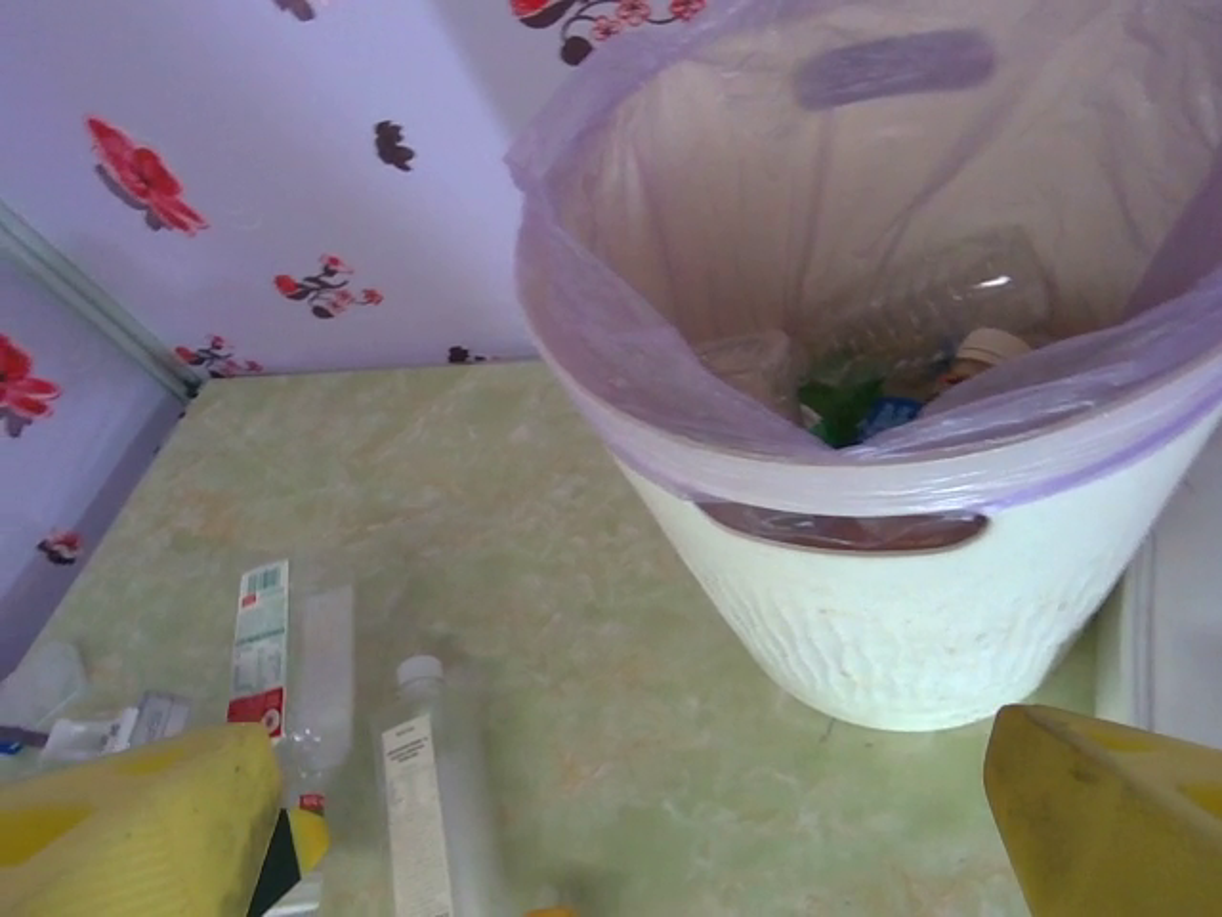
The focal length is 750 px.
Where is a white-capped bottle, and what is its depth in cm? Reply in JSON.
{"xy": [426, 736], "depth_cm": 45.2}
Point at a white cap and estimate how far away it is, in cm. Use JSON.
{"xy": [422, 667], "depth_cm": 50.6}
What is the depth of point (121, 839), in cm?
6.7
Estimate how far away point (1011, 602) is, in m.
0.263
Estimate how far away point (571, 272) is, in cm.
23.9
